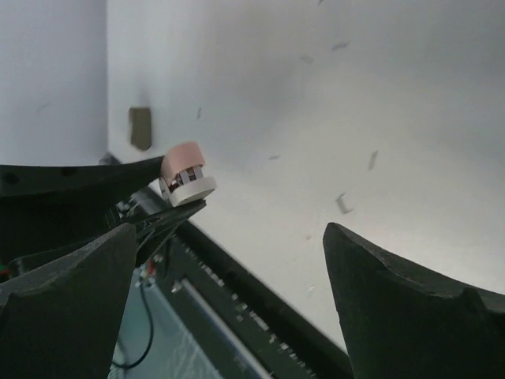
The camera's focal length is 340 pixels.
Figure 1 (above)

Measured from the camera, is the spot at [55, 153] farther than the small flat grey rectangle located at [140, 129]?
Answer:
Yep
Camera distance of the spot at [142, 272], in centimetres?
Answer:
That's 59.1 centimeters.
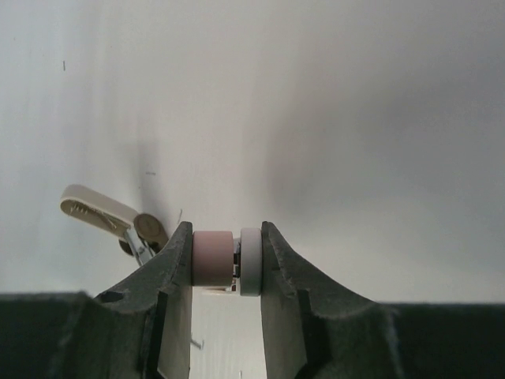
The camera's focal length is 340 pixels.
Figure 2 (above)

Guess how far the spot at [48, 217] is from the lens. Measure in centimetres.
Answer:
Approximately 39.3 centimeters.
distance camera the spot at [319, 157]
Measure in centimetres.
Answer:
About 19.8 centimeters from the camera.
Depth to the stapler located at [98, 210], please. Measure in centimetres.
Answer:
Close to 24.5 centimeters.
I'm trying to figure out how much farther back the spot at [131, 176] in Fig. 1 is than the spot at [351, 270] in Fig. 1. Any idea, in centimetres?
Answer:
The spot at [131, 176] in Fig. 1 sits 11.5 centimeters further back.
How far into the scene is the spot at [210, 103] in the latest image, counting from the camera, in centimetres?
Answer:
I'd estimate 25.0 centimeters.
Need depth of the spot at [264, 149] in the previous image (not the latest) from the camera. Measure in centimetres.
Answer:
About 30.5 centimeters.
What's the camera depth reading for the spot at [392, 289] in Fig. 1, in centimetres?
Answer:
Estimated at 8.8 centimeters.
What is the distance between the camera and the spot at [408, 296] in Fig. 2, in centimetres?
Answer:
16.9 centimeters or so.
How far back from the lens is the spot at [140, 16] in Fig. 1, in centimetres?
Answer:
Depth: 50.5 centimeters.
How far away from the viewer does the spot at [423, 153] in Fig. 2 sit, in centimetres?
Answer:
16.8 centimeters, roughly.
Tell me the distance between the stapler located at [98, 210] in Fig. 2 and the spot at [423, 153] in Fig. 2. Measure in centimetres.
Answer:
21.4 centimeters
